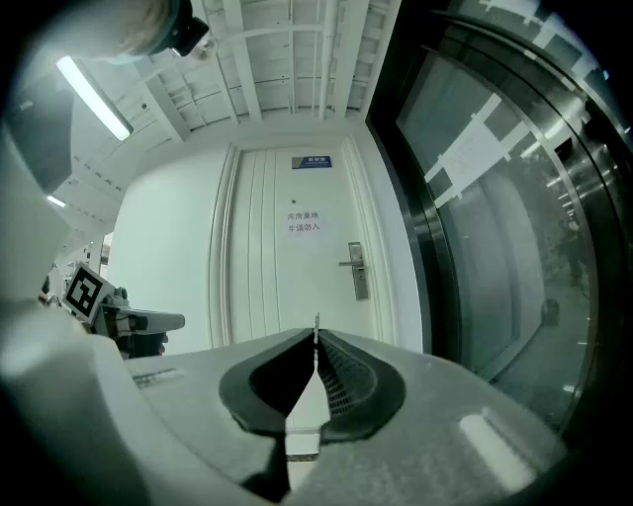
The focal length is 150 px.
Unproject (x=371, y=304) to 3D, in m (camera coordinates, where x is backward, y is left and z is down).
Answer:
(-0.780, -0.300, 0.300)

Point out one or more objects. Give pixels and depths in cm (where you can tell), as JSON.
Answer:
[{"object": "small blue plate", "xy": [313, 163], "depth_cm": 99.5}, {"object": "key", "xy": [316, 323]}]

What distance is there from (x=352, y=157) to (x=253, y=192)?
0.753m

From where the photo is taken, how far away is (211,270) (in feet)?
2.421

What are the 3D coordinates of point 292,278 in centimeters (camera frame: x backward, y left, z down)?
(-80.9, 14.0, 14.9)

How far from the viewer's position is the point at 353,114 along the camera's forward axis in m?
1.175

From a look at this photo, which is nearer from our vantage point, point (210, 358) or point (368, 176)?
point (210, 358)

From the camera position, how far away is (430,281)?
28.45 inches

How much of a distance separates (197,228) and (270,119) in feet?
3.870

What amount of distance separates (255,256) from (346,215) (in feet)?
1.972

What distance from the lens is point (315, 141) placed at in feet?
3.371

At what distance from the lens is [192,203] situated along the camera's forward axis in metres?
0.840

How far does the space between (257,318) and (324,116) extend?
5.714 ft

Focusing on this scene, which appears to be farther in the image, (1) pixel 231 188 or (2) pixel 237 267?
(1) pixel 231 188

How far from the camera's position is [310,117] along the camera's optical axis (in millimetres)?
1115

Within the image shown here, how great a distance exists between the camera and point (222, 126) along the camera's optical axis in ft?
3.488

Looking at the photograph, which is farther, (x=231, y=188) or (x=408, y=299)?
(x=231, y=188)

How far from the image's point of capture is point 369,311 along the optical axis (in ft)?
2.552
